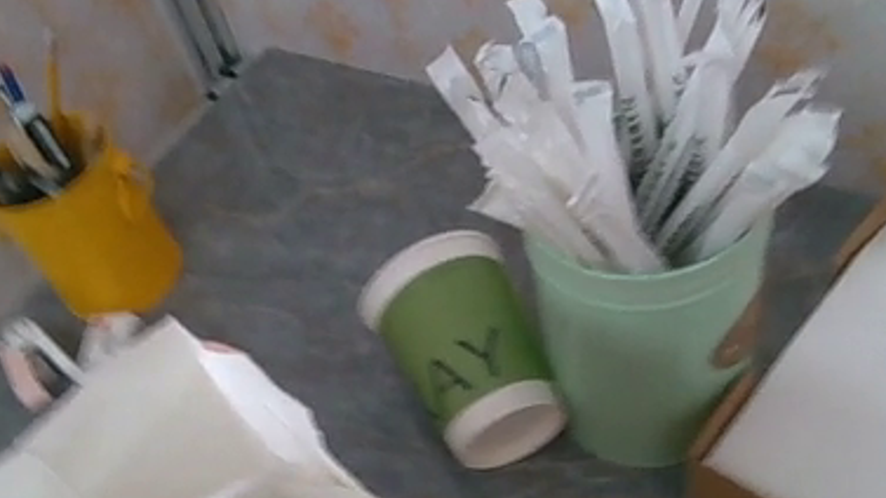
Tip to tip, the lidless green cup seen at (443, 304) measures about 13.0 centimetres.
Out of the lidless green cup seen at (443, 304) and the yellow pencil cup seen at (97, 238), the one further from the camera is the yellow pencil cup.
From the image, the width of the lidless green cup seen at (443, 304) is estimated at 7.0 centimetres.
